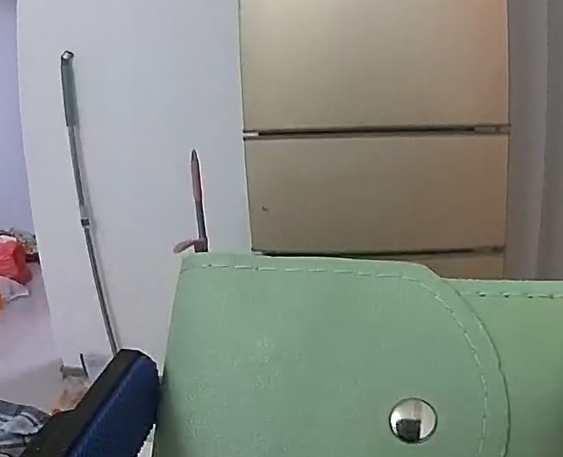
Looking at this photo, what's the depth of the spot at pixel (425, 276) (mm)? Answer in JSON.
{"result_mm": 115}
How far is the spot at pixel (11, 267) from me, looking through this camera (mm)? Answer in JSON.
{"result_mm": 2742}
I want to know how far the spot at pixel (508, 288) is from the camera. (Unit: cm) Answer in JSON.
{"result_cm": 11.3}
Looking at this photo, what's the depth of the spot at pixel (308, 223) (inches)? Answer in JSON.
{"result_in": 41.8}
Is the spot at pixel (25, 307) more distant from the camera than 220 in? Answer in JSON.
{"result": false}
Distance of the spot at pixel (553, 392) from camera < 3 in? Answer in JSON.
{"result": false}
